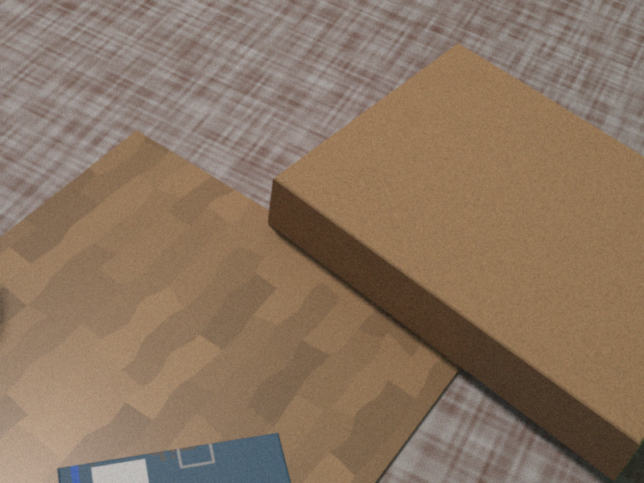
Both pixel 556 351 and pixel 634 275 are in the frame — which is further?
pixel 634 275

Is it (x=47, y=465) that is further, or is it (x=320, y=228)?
(x=320, y=228)

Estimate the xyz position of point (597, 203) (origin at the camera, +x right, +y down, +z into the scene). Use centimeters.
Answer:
(13.4, -1.9, 51.0)

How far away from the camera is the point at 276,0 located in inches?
25.20

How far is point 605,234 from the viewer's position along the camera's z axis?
19.56 inches

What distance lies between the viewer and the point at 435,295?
1.513ft

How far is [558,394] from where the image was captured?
1.448 feet

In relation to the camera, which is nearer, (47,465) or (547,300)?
(47,465)

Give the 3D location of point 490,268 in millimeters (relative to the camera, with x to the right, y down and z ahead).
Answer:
(76, 12, 475)

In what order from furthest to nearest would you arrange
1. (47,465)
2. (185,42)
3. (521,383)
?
(185,42), (521,383), (47,465)

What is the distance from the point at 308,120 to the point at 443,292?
156 millimetres

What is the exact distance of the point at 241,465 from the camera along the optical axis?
15.89 inches

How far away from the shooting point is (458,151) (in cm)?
52.2

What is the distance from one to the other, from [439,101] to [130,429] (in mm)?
232

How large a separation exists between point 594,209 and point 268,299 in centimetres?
16.3

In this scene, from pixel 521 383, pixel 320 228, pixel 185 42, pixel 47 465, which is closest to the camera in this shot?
pixel 47 465

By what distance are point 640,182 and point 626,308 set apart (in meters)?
0.08

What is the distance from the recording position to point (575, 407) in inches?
17.26

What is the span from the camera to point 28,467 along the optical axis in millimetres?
421

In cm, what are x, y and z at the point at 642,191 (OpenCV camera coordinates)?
(15.8, -2.4, 51.9)

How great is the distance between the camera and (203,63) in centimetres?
59.4

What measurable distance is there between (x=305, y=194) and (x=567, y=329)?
0.13 meters

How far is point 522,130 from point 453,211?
0.239 ft
